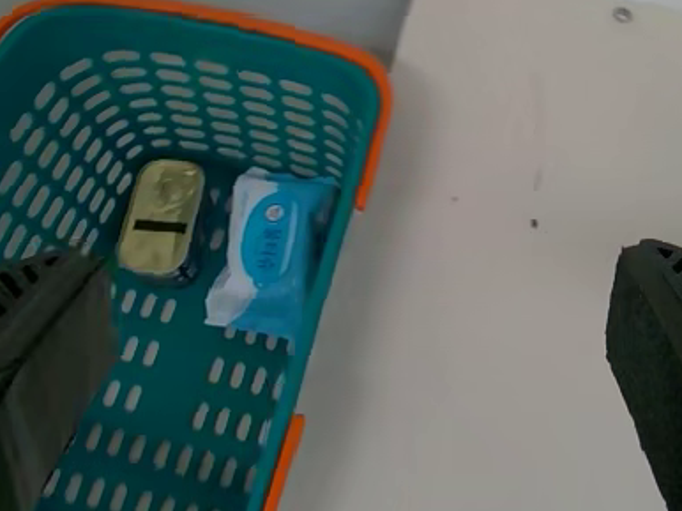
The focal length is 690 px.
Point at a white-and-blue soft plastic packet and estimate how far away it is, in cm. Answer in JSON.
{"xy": [257, 294], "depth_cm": 54.1}
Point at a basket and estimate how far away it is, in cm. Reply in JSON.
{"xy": [83, 89], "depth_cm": 53.0}
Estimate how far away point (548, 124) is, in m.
0.514
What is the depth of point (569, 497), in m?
0.402
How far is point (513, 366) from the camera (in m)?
0.434
